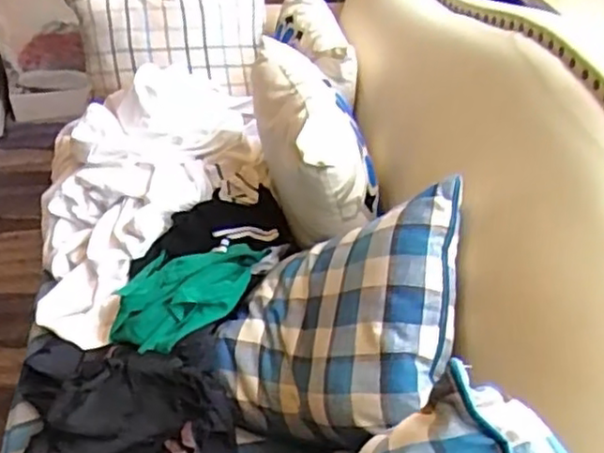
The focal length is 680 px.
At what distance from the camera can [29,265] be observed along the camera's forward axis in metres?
1.852

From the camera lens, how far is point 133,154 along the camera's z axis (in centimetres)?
127.4

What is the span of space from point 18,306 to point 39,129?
79.9 cm

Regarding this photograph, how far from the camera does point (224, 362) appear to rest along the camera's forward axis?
104.9 cm

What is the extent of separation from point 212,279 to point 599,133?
60.2 cm

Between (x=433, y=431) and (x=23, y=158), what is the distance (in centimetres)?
188.6

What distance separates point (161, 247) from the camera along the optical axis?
3.914 feet

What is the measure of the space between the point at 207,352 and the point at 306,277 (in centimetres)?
19.2

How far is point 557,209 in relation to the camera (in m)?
0.856

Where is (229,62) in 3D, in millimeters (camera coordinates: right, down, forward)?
(-162, -364, 1506)

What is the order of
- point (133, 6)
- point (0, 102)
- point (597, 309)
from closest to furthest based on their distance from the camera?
point (597, 309) < point (133, 6) < point (0, 102)

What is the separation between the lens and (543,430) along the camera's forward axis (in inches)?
23.02

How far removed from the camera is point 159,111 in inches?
52.78

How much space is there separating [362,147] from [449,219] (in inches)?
10.45

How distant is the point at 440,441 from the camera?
1.911 ft

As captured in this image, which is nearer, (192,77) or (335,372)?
(335,372)

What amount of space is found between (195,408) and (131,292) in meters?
0.255

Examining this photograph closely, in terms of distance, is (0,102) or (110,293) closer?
(110,293)

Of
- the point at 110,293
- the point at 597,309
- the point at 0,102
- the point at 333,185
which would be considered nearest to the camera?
the point at 597,309

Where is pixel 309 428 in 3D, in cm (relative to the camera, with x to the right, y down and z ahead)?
(1.0, 27.5, 93.5)

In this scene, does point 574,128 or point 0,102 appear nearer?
point 574,128

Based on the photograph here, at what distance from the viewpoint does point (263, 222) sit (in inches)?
49.23

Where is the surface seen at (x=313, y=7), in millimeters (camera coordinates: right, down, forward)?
(25, -492, 1532)
